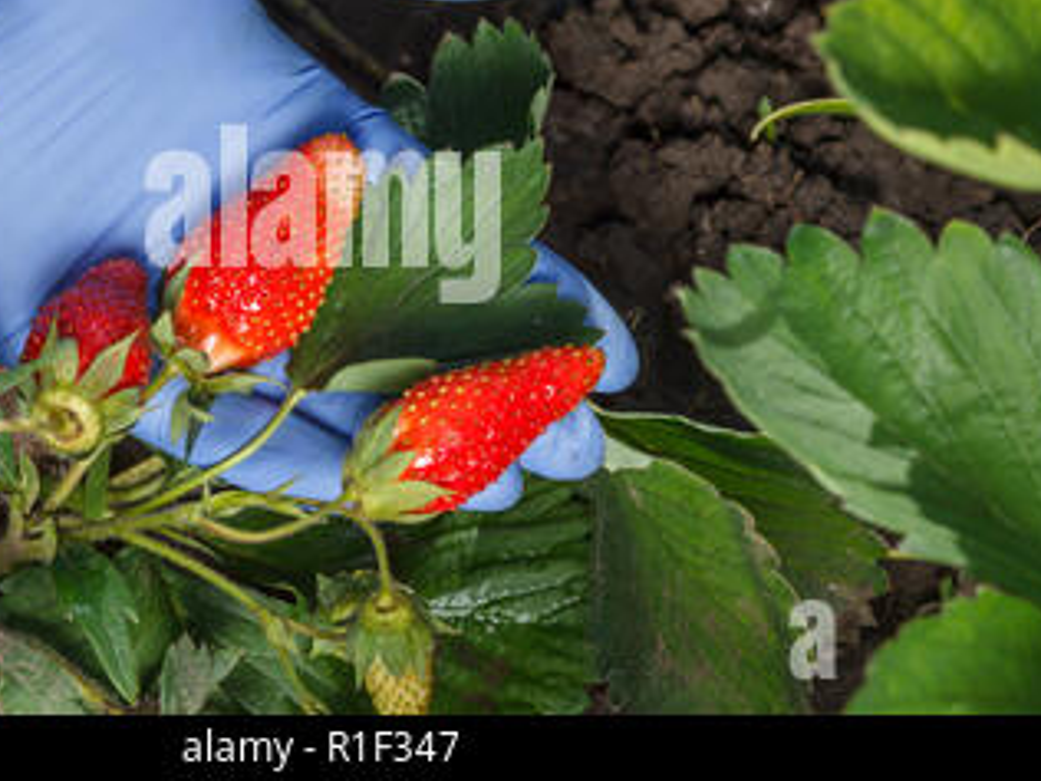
Input: Judging from the image, how far is the ripe red strawberry at (466, 430) from pixel (960, 261)?
Options: 283mm | 514mm | 86mm | 156mm
Output: 86mm
Input: The ripe red strawberry at (466, 430) is how far from the camera?
Options: 97mm | 240mm | 379mm | 153mm
Output: 379mm
Input: Would you say pixel (960, 261) or pixel (410, 51) is farther from the camera?
Options: pixel (410, 51) | pixel (960, 261)
Output: pixel (410, 51)
Input: Could you estimate how far pixel (719, 456) is from the camera?
Options: 448mm | 663mm
Output: 448mm
Input: Can you tell how far pixel (844, 397) is from the camera?
Options: 361mm | 198mm
Output: 361mm
